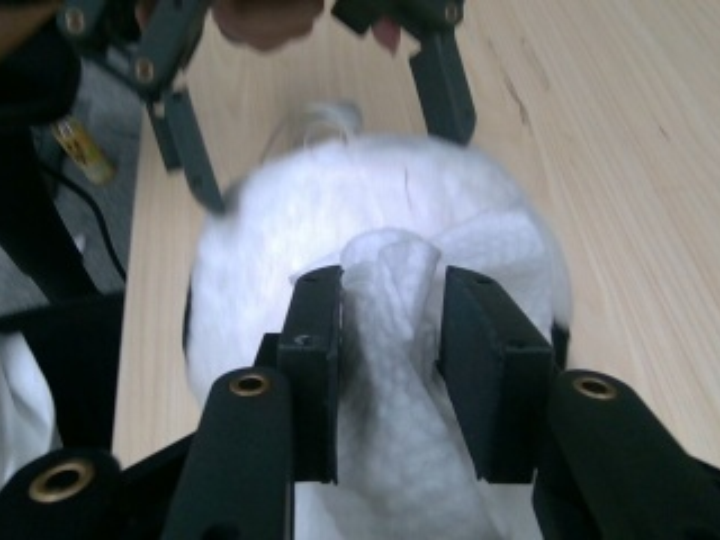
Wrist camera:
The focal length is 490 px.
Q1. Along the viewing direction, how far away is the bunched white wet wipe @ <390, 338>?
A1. 3.7 inches

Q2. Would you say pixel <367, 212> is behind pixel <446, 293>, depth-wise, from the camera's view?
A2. yes

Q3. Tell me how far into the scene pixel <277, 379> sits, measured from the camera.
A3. 2.7 inches

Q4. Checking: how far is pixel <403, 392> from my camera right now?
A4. 3.6 inches

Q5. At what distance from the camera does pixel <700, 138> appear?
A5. 12.3 inches

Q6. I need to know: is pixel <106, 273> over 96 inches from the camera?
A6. no

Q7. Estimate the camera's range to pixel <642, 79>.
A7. 13.4 inches

